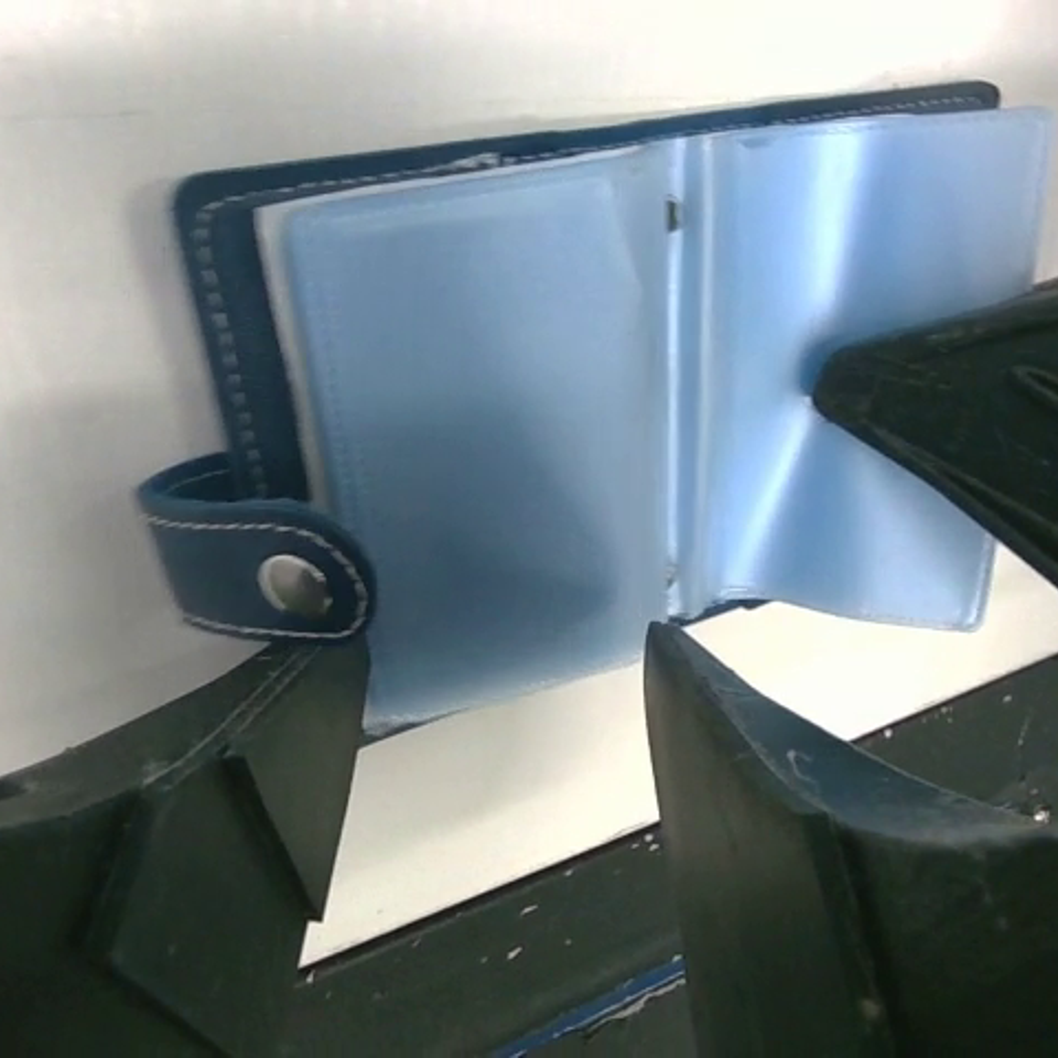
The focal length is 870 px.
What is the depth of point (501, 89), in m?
0.127
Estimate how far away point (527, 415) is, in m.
0.142
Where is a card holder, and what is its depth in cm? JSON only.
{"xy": [514, 364], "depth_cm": 13.7}
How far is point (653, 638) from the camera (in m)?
0.140
